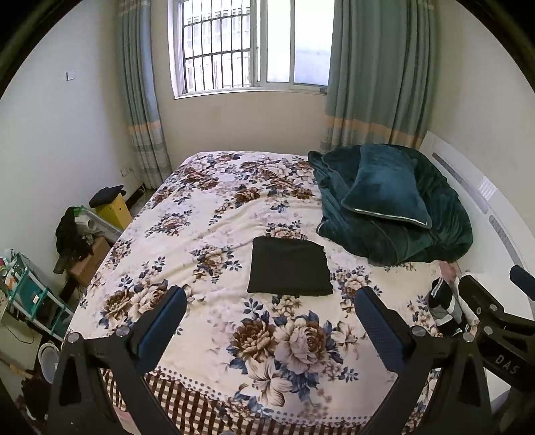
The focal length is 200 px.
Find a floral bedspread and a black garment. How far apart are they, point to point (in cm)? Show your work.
Floral bedspread: at (214, 214), depth ≈ 97.4 cm
Black garment: at (290, 266), depth ≈ 75.6 cm
Offset in the image plane ≈ 40.9 cm
Depth offset = 97.4 - 75.6 = 21.8 cm
Straight-line distance = √(offset in the image plane² + depth offset²) = √(40.9² + 21.8²) = 46.3 cm
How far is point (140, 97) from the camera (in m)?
1.270
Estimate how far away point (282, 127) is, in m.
1.555
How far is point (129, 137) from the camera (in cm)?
157.5
